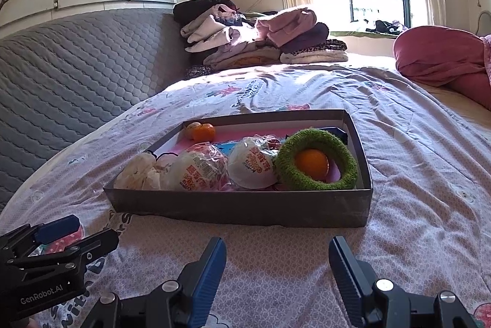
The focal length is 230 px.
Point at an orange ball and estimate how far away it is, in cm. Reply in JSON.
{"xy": [310, 162], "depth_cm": 21.1}
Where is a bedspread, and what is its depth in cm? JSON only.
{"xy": [456, 220], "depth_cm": 16.3}
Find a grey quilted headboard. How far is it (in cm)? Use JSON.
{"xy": [104, 73], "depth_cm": 67.1}
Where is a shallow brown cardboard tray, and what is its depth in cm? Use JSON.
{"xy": [341, 208], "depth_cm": 17.6}
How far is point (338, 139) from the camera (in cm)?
21.9
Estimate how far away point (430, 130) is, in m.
0.313
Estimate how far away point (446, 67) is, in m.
0.529
